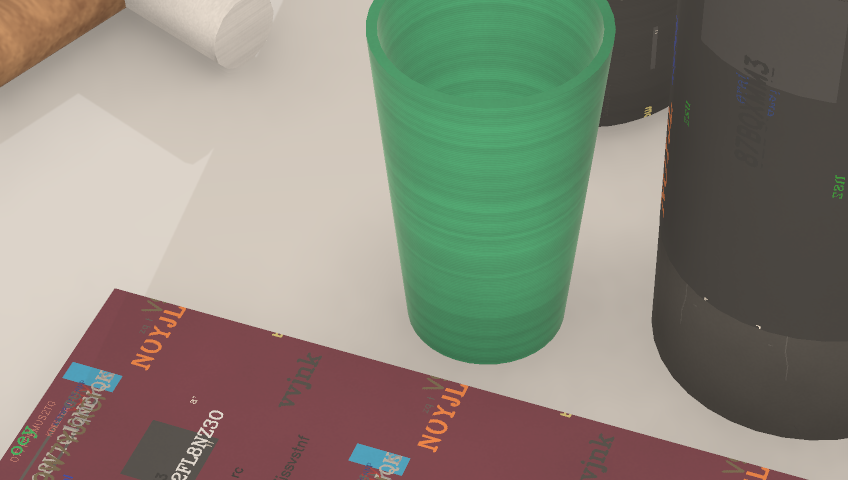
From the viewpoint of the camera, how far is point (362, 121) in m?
0.786

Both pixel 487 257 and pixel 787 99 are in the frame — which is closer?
pixel 787 99

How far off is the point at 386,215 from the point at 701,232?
0.424ft

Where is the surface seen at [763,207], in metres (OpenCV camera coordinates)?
(0.087, -0.008, 0.634)

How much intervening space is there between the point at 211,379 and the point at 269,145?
11.3 centimetres

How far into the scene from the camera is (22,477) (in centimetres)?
66.3

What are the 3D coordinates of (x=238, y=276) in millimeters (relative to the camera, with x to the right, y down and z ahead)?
(-55, 11, 736)

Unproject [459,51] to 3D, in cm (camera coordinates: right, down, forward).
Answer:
(1.0, -5.3, 69.2)

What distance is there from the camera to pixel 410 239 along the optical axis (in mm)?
684

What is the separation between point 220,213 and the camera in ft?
2.480

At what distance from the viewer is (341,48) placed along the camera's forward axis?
812 mm

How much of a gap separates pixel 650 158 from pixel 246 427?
0.564 ft

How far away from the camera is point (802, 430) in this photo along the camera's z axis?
2.250 ft

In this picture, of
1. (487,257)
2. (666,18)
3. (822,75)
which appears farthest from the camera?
(666,18)

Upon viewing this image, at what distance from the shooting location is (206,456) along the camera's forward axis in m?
0.668

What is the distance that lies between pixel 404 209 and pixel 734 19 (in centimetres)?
11.9

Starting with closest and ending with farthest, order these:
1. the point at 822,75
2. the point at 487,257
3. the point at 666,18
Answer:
the point at 822,75 < the point at 487,257 < the point at 666,18

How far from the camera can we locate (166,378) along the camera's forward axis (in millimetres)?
689

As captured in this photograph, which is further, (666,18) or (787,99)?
(666,18)

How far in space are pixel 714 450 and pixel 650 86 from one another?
5.34 inches

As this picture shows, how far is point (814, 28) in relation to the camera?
58.9 centimetres

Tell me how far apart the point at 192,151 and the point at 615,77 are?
0.135 meters
